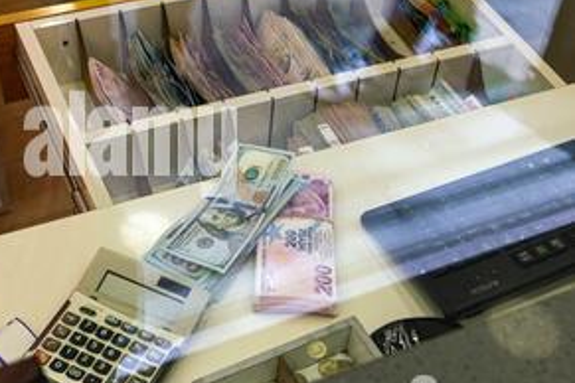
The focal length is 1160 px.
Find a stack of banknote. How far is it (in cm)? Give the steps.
Pixel: (376, 117)
Edges: (289, 139), (479, 99)
Apparent size = sqrt((479 - 289)^2 + (139 - 99)^2) = 194 px
Physical size: about 21.1 cm
Distance from the camera = focal length * physical size / apparent size = 1160 * 21.1 / 194 = 126.2 cm
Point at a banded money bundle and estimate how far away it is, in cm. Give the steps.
Pixel: (230, 218)
Edges: (176, 271), (291, 154)
Apparent size = sqrt((291 - 176)^2 + (271 - 154)^2) = 164 px
Physical size: about 15.3 cm
Distance from the camera = focal length * physical size / apparent size = 1160 * 15.3 / 164 = 108.2 cm
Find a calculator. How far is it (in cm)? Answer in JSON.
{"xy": [119, 334], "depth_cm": 100.7}
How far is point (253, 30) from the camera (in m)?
1.424
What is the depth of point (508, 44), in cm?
130.3
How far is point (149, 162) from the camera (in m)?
1.231
